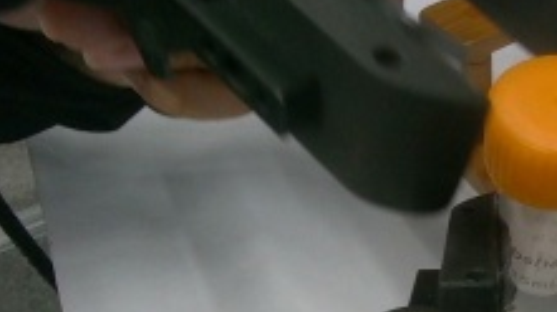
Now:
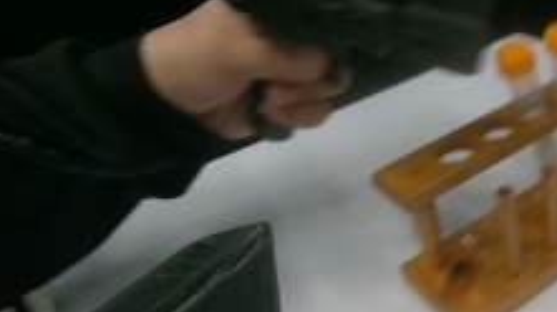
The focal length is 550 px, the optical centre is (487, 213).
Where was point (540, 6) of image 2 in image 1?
out of view
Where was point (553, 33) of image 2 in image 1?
out of view
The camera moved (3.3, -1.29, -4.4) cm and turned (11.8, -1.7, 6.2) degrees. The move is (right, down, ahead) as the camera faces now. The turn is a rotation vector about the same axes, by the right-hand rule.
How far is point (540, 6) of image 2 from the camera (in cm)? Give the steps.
In image 1: out of view, so can't triangulate
Depth ~ 143.4 cm
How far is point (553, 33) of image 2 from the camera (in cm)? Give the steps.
In image 1: out of view, so can't triangulate
Depth ~ 30.8 cm
